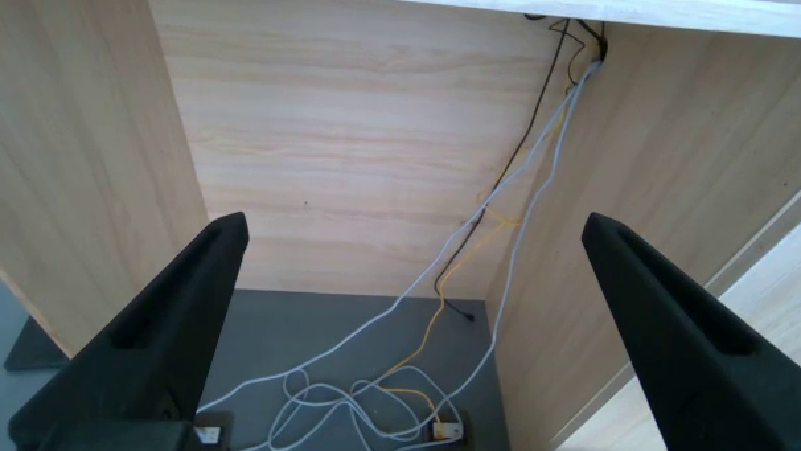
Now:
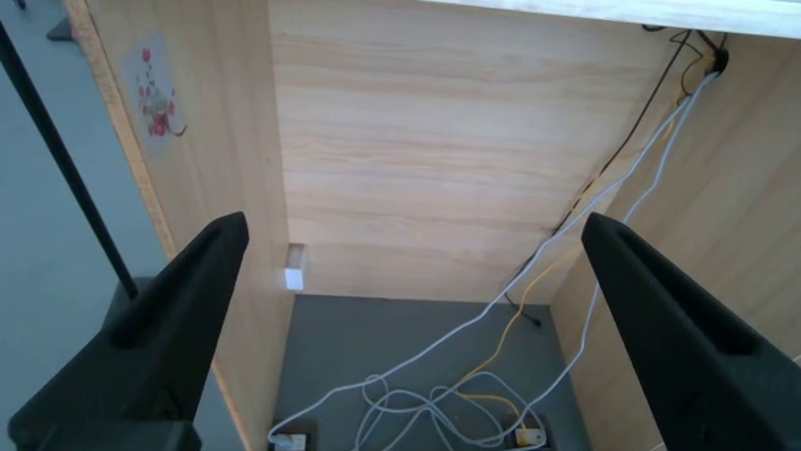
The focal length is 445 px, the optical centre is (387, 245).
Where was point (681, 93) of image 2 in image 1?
[569, 82]
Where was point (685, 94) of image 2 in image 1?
[572, 83]
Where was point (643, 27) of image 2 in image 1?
[524, 15]
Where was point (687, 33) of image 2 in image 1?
[567, 22]
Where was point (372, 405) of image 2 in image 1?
[289, 398]
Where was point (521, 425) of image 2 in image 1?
[435, 418]
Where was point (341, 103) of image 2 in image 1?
[238, 95]
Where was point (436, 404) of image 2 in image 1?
[355, 397]
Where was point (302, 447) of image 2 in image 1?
[214, 440]
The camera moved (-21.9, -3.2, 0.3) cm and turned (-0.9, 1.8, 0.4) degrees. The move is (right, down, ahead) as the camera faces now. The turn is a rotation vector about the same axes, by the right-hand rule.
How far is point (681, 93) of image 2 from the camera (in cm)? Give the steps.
Same point in image 1: (569, 82)
Lens distortion: small
Corrected for the turn = (569, 82) rotated by (0.9, -1.8, -0.4) degrees = (553, 75)
Disparity in x = 553 - 681 = -128 px
Pixels from centre = 553 - 387 = 166 px
Depth = (focal length × move right - pixels from centre × move ahead) / disparity = (445 × (-21.9) - 166 × 0.3) / (-128) = (-9745.5 - 49.8) / (-128) = -9795.3 / (-128) = 76.5 cm
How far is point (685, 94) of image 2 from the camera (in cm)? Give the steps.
Same point in image 1: (572, 83)
Lens distortion: small
Corrected for the turn = (572, 83) rotated by (0.9, -1.8, -0.4) degrees = (556, 76)
Disparity in x = 556 - 685 = -129 px
Pixels from centre = 556 - 387 = 169 px
Depth = (focal length × move right - pixels from centre × move ahead) / disparity = (445 × (-21.9) - 169 × 0.3) / (-129) = (-9745.5 - 50.7) / (-129) = -9796.2 / (-129) = 75.9 cm
